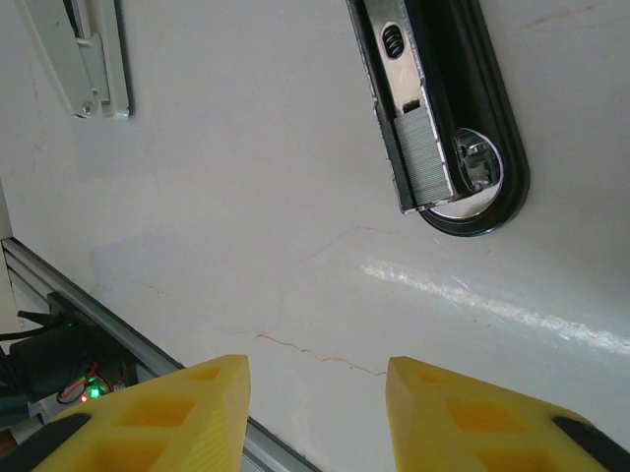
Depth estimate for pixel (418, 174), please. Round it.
11 centimetres or so.

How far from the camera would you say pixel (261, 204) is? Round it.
Roughly 20 centimetres.

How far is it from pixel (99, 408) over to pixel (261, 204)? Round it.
Close to 14 centimetres.

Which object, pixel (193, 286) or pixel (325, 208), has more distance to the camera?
Pixel (193, 286) is further away.

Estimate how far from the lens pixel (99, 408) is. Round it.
It's roughly 7 centimetres from the lens.

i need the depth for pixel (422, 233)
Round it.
14 centimetres or so.

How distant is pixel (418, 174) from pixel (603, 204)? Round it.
Best guess: 5 centimetres.

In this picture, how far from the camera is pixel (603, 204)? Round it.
11 centimetres from the camera.

